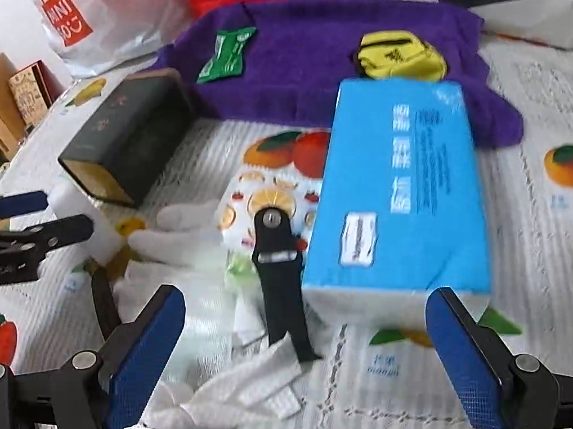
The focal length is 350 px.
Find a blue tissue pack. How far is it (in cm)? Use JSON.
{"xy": [402, 191], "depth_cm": 16.5}
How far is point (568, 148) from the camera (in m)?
0.230
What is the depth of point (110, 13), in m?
0.383
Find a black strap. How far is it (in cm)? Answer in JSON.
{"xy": [278, 275], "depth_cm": 18.5}
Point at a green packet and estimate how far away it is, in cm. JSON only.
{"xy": [226, 55], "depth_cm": 39.2}
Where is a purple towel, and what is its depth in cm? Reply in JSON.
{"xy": [332, 61], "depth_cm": 34.9}
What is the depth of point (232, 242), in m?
0.197
